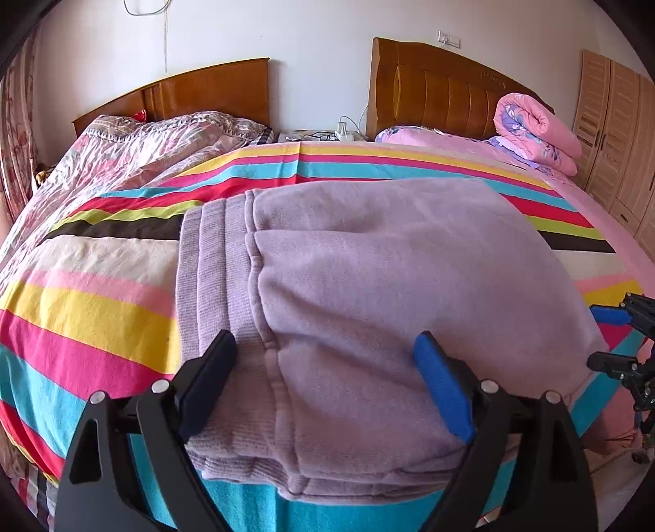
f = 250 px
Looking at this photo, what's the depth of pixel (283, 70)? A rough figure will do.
44 in
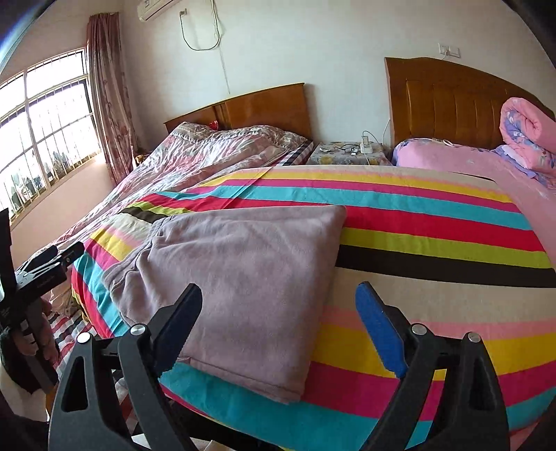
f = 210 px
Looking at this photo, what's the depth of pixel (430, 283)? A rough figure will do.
8 in
